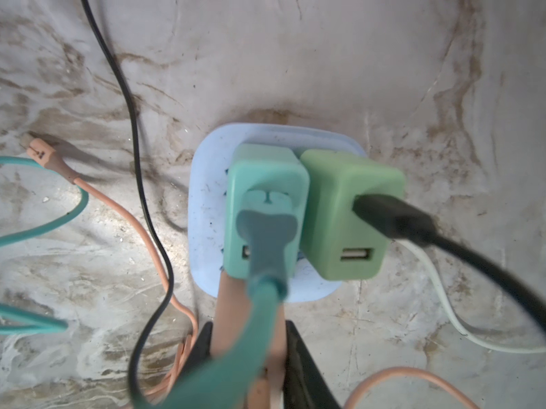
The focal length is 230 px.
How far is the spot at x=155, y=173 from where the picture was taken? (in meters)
Estimated at 0.135 m.

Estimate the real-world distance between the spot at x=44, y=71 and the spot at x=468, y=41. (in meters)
~0.237 m

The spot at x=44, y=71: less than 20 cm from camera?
Yep

